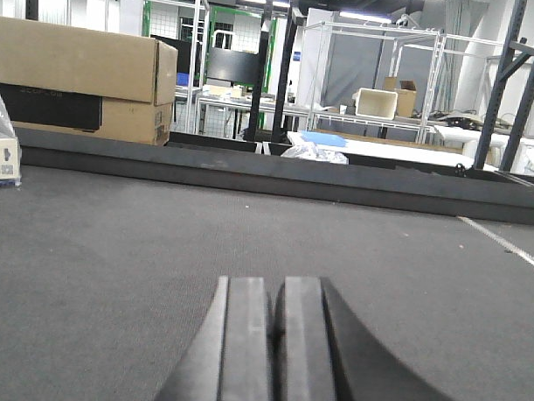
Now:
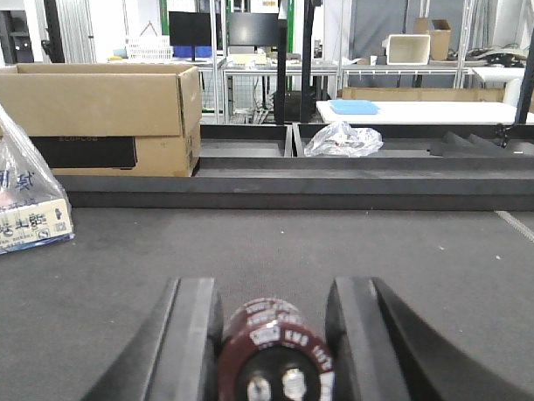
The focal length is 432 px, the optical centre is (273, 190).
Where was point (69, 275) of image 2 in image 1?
[8, 211]
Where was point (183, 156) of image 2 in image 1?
[152, 126]
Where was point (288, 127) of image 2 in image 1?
[259, 144]
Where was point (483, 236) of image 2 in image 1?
[446, 231]
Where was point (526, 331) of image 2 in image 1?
[490, 300]
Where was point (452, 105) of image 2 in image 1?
[415, 149]
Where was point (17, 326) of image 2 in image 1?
out of view
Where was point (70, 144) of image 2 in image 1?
[32, 97]
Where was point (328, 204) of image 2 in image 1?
[295, 191]
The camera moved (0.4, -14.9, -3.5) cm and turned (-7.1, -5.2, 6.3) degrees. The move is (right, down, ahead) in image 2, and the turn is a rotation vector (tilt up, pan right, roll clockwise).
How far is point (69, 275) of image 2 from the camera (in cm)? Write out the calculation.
Same point in image 1: (8, 211)
Lens distortion: small
Without the rotation = (8, 211) rotated by (7.1, 5.2, -6.3) degrees = (61, 183)
Disparity in y = 183 - 275 = -92 px
Pixels from centre = 183 - 190 = -7 px
Depth = (focal length · move down - pixels from centre · move ahead) / disparity = (432 · (-14.9) - (-7) · (-3.5)) / (-92) = (-6436.8 - 24.5) / (-92) = -6461.3 / (-92) = 70.2 cm
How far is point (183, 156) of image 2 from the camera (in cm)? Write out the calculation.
Same point in image 1: (152, 126)
Lens distortion: small
Without the rotation = (152, 126) rotated by (7.1, 5.2, -6.3) degrees = (182, 84)
Disparity in y = 84 - 156 = -72 px
Pixels from centre = 84 - 190 = -106 px
Depth = (focal length · move down - pixels from centre · move ahead) / disparity = (432 · (-14.9) - (-106) · (-3.5)) / (-72) = (-6436.8 - 371) / (-72) = -6807.8 / (-72) = 94.6 cm
